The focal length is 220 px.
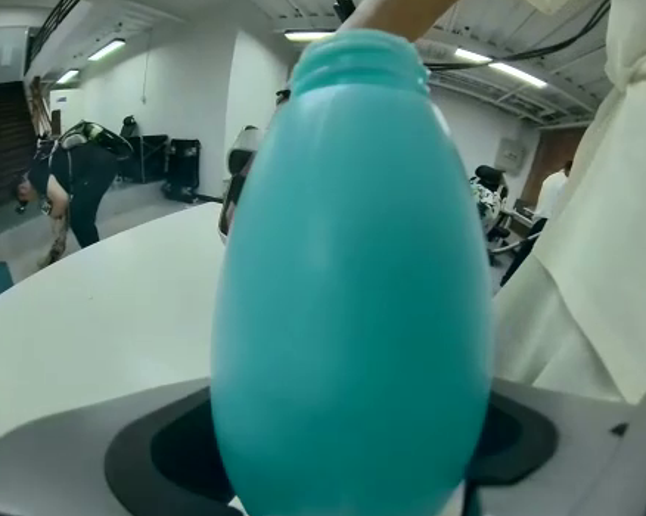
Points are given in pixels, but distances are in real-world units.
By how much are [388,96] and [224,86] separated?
152.47 inches

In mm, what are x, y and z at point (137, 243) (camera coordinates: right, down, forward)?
(-360, -30, 370)

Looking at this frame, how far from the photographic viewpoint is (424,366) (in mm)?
49

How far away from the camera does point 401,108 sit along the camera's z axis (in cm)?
6.1

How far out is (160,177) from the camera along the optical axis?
128.30 inches

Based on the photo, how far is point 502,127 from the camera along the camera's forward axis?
11.885ft

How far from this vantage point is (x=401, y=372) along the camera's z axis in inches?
1.93

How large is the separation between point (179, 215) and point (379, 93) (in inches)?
23.56

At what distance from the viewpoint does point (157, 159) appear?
311.3 cm

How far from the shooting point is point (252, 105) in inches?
123.60

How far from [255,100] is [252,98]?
0.238ft

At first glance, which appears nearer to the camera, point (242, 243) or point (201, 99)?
point (242, 243)

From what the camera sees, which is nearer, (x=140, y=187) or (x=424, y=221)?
(x=424, y=221)

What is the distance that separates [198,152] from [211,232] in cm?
349.7

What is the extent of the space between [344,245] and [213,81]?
4.057m

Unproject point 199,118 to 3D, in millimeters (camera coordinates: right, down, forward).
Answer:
(-1910, -2147, 2931)

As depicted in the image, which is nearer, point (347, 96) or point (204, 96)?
point (347, 96)

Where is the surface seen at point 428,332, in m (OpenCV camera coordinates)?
(0.026, 0.019, 0.051)

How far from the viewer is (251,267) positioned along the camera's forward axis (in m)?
0.063

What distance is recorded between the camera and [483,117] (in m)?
3.652

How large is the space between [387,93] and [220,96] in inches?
152.38
